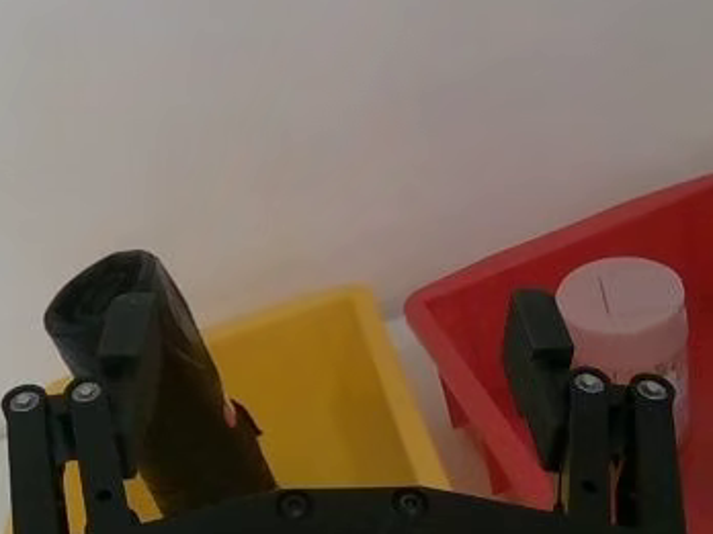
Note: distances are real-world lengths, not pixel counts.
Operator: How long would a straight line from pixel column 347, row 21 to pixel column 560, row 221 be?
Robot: 17.6 cm
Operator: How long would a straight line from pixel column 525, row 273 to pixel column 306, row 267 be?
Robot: 11.8 cm
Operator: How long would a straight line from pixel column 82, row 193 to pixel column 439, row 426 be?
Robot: 21.6 cm
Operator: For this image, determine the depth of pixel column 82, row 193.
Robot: 40.3 cm
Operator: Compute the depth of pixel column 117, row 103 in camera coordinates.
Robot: 38.1 cm
